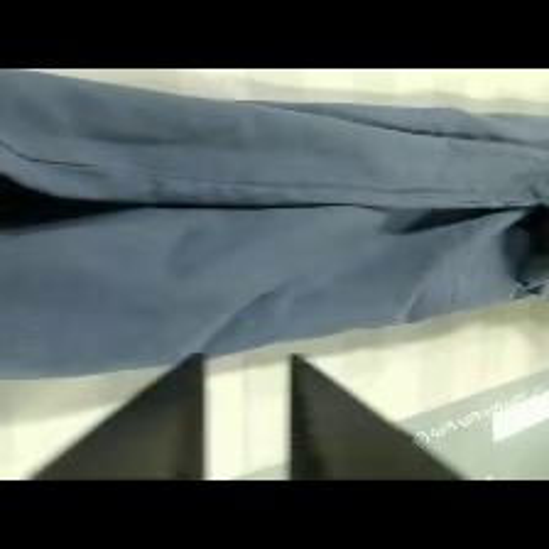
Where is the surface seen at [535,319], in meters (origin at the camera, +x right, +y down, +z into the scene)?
(0.235, 0.030, 0.496)

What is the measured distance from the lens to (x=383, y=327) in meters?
0.377

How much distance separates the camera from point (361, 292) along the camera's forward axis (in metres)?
0.342

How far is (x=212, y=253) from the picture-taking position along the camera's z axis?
0.270 meters

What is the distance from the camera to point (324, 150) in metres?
0.308

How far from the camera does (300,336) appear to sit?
0.322 m

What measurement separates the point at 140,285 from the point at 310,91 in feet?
0.493

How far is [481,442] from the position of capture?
0.460 m

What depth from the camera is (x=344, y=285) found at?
335mm

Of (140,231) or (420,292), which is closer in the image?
(140,231)

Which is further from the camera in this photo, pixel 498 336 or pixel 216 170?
pixel 498 336

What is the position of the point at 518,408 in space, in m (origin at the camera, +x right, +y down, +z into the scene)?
(0.218, 0.103, 0.490)

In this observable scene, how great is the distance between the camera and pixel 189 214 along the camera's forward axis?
10.52 inches

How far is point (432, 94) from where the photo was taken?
387mm

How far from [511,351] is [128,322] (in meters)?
0.346

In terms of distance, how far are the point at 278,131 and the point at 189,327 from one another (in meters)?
0.105

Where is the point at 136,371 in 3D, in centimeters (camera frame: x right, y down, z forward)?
(-5.5, 4.0, 27.1)

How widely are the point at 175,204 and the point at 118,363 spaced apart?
0.075 m

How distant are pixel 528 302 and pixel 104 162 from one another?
0.382m

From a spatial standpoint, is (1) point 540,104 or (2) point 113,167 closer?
(2) point 113,167

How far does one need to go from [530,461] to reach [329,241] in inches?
12.94
